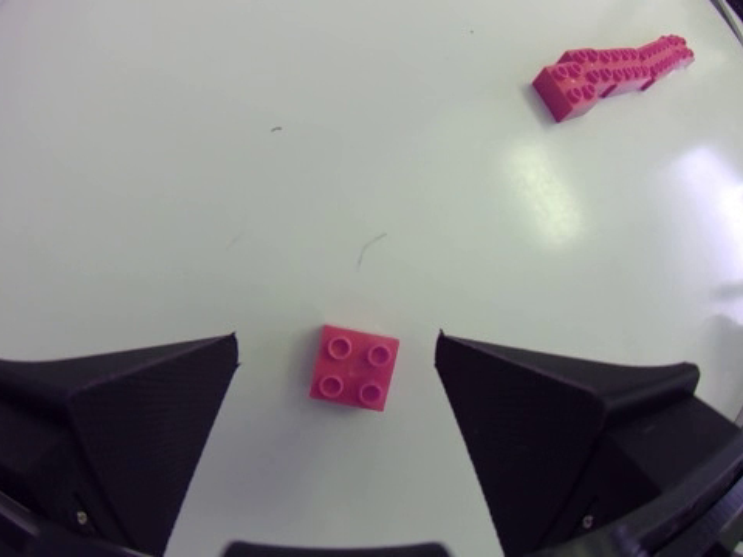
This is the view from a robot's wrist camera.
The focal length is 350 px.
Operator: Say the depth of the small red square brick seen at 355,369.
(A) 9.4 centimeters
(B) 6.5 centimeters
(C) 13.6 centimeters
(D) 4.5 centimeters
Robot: C
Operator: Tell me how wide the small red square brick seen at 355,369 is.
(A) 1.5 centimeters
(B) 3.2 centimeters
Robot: B
